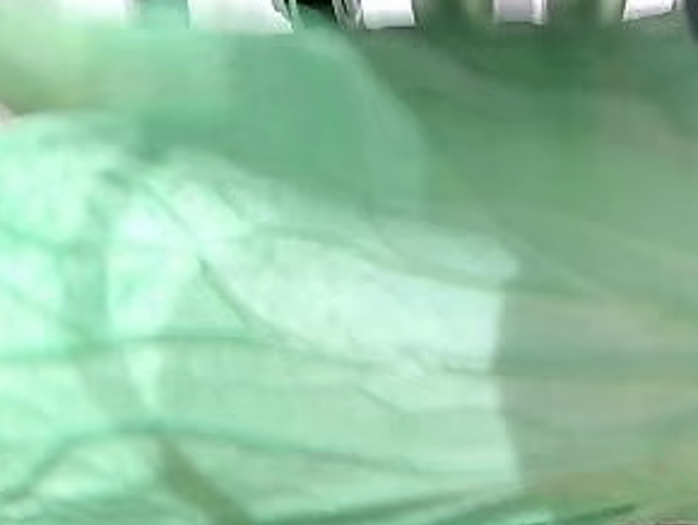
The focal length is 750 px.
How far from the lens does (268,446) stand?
0.352ft

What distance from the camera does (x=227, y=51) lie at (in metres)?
0.128

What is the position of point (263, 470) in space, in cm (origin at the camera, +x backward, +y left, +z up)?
(-10.7, 1.1, -2.9)

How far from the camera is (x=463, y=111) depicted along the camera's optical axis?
0.386ft

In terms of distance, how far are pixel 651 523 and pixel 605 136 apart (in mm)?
64

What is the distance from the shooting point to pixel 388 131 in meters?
0.117

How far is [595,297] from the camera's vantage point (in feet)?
0.347

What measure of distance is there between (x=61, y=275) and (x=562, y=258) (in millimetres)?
68

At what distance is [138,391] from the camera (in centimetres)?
10.9

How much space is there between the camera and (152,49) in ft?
0.429

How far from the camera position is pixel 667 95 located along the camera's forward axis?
0.367ft

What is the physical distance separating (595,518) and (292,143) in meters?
0.075

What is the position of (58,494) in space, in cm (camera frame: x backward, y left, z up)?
(-11.0, 3.7, -3.1)

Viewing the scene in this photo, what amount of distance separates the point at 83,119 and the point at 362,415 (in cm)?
6.0

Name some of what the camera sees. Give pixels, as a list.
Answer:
- cabbage [314,381]
